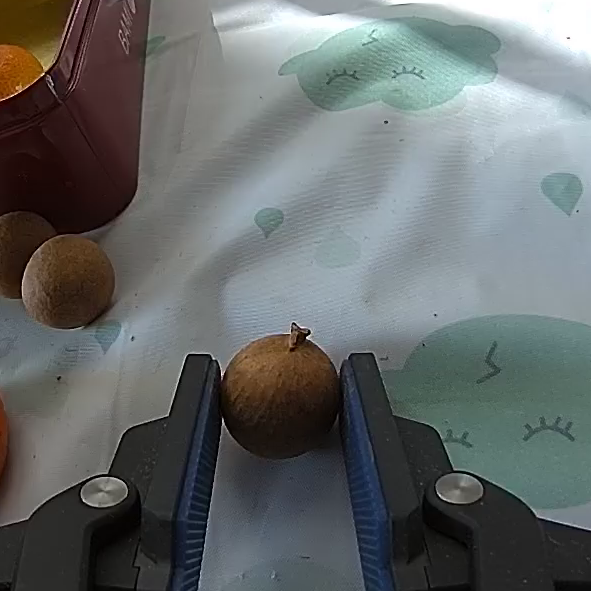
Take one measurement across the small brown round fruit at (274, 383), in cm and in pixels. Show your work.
True size ≈ 2.4 cm
Edge pixels: (256, 340), (303, 451)
Apparent size = √((303 − 256)² + (451 − 340)²) = 121 px
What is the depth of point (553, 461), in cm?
10.7
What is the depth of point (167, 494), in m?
0.08
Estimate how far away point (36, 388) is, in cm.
14.6
